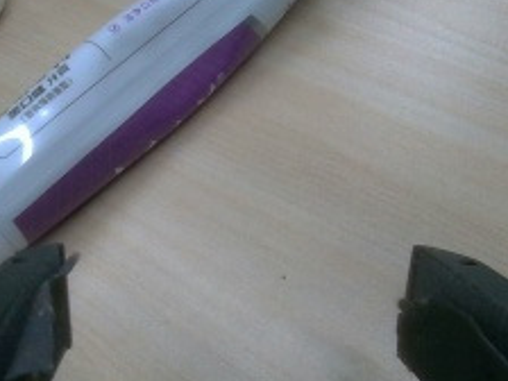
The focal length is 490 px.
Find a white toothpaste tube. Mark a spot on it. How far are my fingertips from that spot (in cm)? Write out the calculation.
Where the fingertips would meet: pixel (228, 268), depth ~ 11.2 cm
White toothpaste tube: pixel (119, 94), depth ~ 14.3 cm
Ahead = object depth - fingertip depth = 14.3 - 11.2 = 3.1 cm
Right of the fingertips ~ -2.9 cm
Down from the fingertips ~ -4.9 cm
Straight-line distance = sqrt(ahead**2 + right**2 + down**2) = sqrt(3.1**2 + (-2.9)**2 + (-4.9)**2) = 6.5 cm
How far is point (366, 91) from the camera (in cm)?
17.0
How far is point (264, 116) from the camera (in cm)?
16.8
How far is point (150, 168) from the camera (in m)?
0.160
